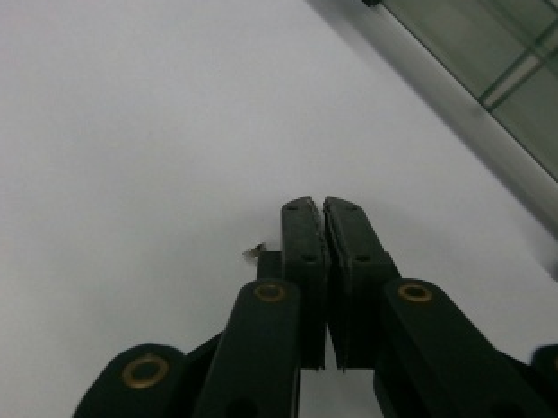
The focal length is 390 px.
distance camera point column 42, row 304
4.5 inches

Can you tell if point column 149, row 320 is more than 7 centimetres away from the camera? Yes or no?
yes

